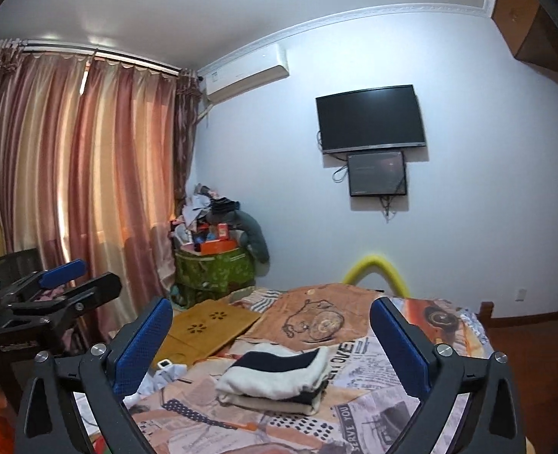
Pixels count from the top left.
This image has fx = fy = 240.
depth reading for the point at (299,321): 83 cm
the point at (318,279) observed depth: 178 cm
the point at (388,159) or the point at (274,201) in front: the point at (388,159)
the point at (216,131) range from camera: 212 cm
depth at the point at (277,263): 195 cm
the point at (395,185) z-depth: 136 cm
